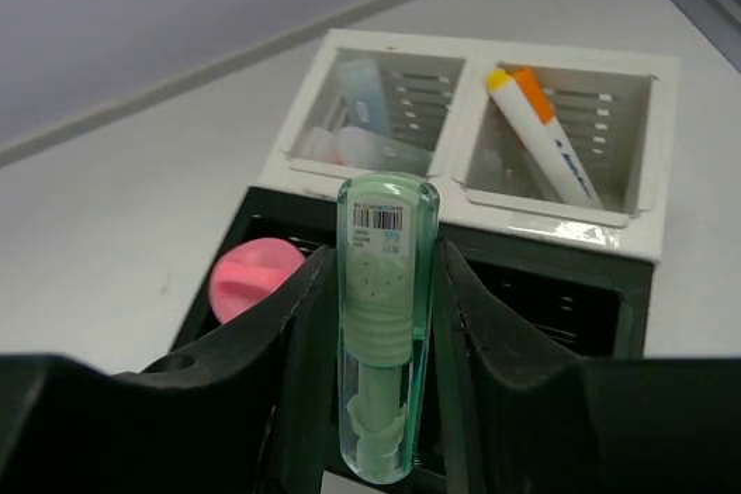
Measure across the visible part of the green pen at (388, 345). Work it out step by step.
Actual size ≈ 8.3 cm
Opposite edges: (388, 173), (388, 483)
Size in pixels = 483 − 173 = 310 px
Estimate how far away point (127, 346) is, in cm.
38.3
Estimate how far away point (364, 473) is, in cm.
14.8
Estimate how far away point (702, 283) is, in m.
0.328
